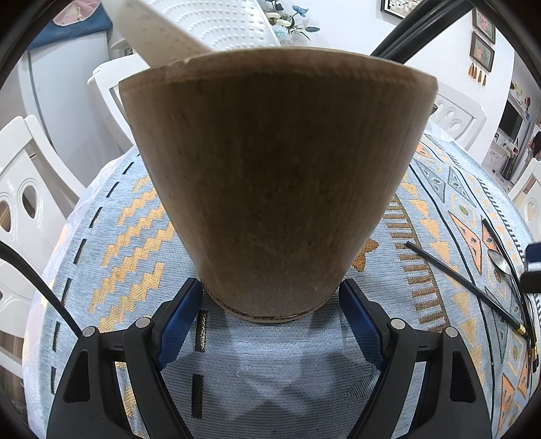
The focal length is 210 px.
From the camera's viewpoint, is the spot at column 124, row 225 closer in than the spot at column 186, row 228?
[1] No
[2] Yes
1
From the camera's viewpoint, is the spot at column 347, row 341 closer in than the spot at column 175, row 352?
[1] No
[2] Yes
1
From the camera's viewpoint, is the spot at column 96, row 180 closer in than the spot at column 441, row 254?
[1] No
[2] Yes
1
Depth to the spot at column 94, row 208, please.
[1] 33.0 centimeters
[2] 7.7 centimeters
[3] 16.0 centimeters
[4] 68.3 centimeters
3
